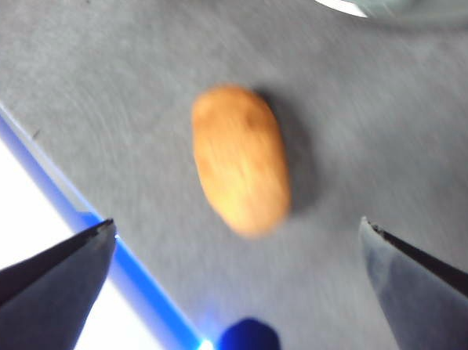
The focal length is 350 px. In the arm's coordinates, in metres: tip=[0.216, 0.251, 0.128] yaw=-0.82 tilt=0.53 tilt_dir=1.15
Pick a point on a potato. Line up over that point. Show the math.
Potato: at (241, 158)
Where the gripper would land: (273, 219)
Offset right in the picture: about -0.017 m
Offset up in the picture: about 0.035 m
Picture right, in the arm's axes = (cos(yaw), sin(yaw)) = (cos(-0.82), sin(-0.82)) = (0.682, -0.731)
Picture up, in the arm's axes = (-sin(yaw), cos(yaw)) = (0.731, 0.682)
Move = offset right * picture right + offset up * picture up = -0.017 * (0.682, -0.731) + 0.035 * (0.731, 0.682) = (0.014, 0.036) m
New position = tip + move = (0.216, 0.251) + (0.014, 0.036) = (0.230, 0.287) m
Length of the move = sqrt(0.014^2 + 0.036^2) = 0.039 m
Lined up before moving (within 0.02 m)? 0.039 >= 0.02, so no
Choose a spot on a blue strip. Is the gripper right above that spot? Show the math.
Blue strip: at (134, 273)
Where the gripper would land: (273, 219)
Offset right in the picture: about -0.112 m
Offset up in the picture: about -0.046 m
Picture right, in the arm's axes = (cos(yaw), sin(yaw)) = (cos(-0.82), sin(-0.82)) = (0.682, -0.731)
Picture up, in the arm's axes = (-sin(yaw), cos(yaw)) = (0.731, 0.682)
Move = offset right * picture right + offset up * picture up = -0.112 * (0.682, -0.731) + (-0.046) * (0.731, 0.682) = (-0.110, 0.050) m
New position = tip + move = (0.216, 0.251) + (-0.110, 0.050) = (0.106, 0.301) m
Length of the move = sqrt((-0.110)^2 + 0.050^2) = 0.121 m
Lined up (within 0.02 m)? 0.121 >= 0.02, so no
